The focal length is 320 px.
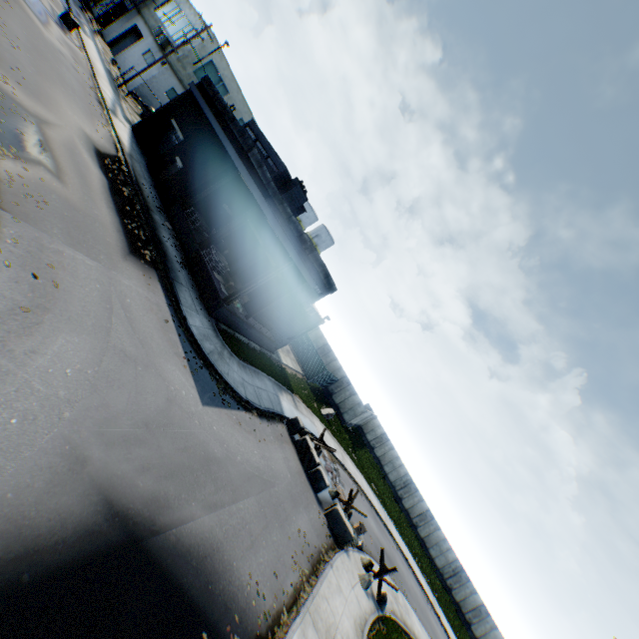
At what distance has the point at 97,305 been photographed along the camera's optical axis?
9883 mm

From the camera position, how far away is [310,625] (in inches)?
408

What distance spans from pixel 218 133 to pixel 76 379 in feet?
58.8

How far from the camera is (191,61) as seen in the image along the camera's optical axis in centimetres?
3119

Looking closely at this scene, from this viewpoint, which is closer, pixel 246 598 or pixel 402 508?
pixel 246 598

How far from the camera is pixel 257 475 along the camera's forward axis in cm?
1306

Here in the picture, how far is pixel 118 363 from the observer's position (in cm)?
928

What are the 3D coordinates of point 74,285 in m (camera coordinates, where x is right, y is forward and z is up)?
(-7.24, 9.44, 1.02)

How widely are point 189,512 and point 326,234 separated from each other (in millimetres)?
49599

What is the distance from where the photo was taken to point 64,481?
6137mm

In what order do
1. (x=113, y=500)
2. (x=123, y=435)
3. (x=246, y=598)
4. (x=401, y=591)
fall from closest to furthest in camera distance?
(x=113, y=500) → (x=123, y=435) → (x=246, y=598) → (x=401, y=591)

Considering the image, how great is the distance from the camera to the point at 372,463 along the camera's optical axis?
4209cm

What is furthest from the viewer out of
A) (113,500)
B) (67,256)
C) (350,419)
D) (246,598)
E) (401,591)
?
(350,419)

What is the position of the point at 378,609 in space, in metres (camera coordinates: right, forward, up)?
(3.06, 16.47, -14.95)

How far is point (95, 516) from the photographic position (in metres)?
6.30

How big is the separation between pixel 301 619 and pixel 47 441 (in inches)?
369

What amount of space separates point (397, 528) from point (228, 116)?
4165 centimetres

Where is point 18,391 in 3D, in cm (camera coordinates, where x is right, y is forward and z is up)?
(-592, 629, -142)

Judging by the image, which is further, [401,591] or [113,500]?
[401,591]

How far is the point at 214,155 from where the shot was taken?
21453 mm

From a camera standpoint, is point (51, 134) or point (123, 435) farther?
point (51, 134)

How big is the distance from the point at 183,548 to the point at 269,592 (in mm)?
3824

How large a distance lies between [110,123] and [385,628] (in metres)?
33.9
